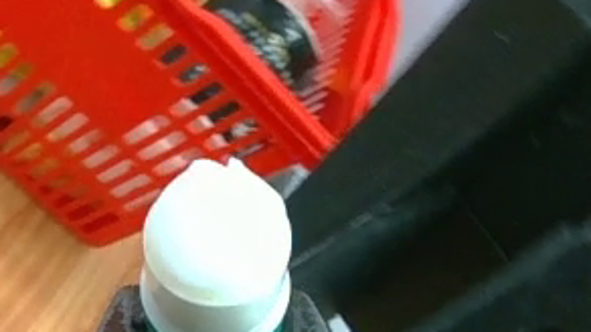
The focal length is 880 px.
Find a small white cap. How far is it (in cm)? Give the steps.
Position in the image: (219, 233)
Edge pixels: (143, 254), (287, 261)
Apparent span = √((287 − 143)² + (261 − 254)²) = 144 px
Real span ≈ 1.7 cm
Distance from the camera = focal length × real span / apparent span = 880 × 1.7 / 144 = 10.4 cm
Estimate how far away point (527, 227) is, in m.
0.171
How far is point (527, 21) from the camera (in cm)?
15.2
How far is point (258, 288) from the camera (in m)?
0.101
